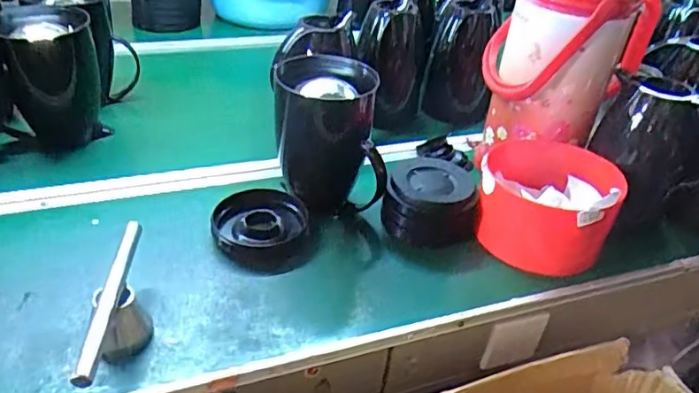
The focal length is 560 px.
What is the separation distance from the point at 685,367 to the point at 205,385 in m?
0.988

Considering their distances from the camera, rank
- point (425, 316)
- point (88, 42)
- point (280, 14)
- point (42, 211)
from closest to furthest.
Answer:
1. point (425, 316)
2. point (42, 211)
3. point (88, 42)
4. point (280, 14)

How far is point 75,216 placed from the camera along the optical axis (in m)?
0.731

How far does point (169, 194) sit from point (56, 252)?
0.160 m

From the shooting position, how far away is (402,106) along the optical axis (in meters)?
1.059

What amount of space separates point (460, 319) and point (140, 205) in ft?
1.445

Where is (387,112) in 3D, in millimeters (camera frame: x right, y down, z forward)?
(72, -156, 1049)

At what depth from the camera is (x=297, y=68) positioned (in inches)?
30.49

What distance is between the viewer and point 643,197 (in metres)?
0.793

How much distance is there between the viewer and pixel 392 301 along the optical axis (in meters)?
0.655

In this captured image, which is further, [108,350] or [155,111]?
[155,111]

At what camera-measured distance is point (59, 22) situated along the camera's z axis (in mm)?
799

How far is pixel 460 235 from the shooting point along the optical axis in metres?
0.746

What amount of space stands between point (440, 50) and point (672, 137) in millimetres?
425

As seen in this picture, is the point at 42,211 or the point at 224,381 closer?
the point at 224,381

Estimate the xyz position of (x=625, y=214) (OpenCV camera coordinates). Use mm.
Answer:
(391, 26, 801)

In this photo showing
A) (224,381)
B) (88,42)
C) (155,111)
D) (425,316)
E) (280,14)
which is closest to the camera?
(224,381)

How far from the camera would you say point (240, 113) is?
3.565 feet

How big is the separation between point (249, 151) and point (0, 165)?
0.420 metres

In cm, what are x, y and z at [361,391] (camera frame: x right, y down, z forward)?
(1.5, 24.2, 69.9)

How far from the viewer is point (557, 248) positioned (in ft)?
2.261

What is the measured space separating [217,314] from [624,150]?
1.889 feet

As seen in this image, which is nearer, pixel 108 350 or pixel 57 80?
pixel 108 350
